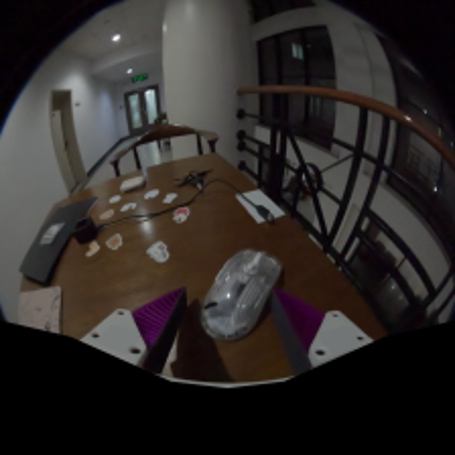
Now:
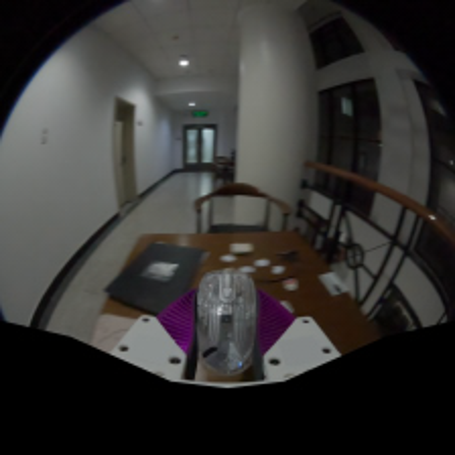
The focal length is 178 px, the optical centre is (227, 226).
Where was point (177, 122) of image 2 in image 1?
[118, 92]
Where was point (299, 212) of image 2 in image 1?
[241, 144]
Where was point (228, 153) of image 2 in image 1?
hidden
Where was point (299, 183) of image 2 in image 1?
[235, 115]
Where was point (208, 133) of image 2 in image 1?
[149, 94]
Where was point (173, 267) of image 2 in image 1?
[62, 225]
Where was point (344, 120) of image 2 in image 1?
[293, 61]
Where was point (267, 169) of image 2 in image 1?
[195, 105]
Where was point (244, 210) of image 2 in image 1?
[181, 154]
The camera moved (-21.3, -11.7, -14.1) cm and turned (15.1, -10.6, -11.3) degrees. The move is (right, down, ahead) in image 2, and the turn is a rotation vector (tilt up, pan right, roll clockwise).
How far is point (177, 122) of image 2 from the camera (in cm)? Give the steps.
In image 1: (118, 92)
Lens distortion: too large to triangulate
Depth: about 593.3 cm
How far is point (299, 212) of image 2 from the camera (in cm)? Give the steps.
In image 1: (241, 144)
Lens distortion: too large to triangulate
Depth: about 162.1 cm
